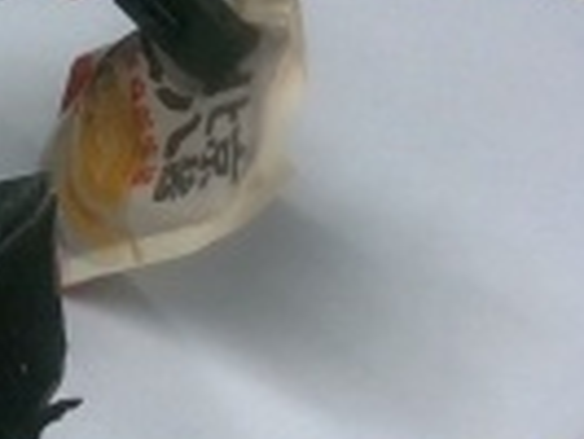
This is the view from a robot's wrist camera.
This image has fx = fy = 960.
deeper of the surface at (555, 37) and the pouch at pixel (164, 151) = surface at (555, 37)
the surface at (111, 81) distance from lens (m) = 0.317
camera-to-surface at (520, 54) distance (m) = 0.510
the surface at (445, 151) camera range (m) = 0.431
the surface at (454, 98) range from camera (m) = 0.472
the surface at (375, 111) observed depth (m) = 0.462
